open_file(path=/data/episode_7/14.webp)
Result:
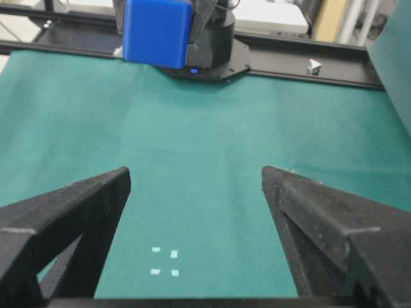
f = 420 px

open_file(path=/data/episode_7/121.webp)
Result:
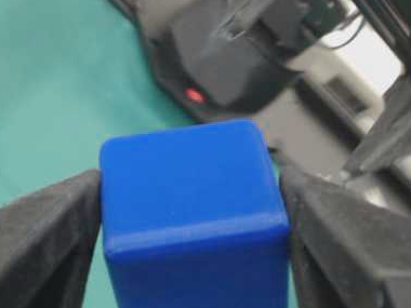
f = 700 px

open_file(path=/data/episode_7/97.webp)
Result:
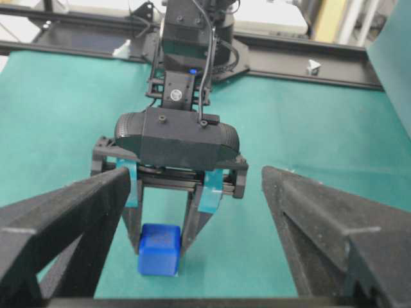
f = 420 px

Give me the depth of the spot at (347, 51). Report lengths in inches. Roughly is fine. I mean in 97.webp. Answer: 35 inches
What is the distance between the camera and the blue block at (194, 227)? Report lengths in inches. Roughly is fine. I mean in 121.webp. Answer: 6 inches
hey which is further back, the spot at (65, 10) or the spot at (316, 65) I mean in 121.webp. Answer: the spot at (316, 65)
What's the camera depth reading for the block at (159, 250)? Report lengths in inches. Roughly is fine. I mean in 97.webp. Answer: 16 inches
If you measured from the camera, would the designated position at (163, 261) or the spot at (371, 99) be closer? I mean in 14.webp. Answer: the designated position at (163, 261)
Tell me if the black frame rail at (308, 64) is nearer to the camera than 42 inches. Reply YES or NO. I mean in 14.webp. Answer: YES
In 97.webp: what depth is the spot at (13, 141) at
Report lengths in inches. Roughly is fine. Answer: 22 inches
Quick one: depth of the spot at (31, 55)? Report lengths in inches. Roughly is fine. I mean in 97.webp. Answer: 29 inches
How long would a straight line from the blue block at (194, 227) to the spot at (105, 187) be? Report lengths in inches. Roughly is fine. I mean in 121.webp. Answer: 1 inch
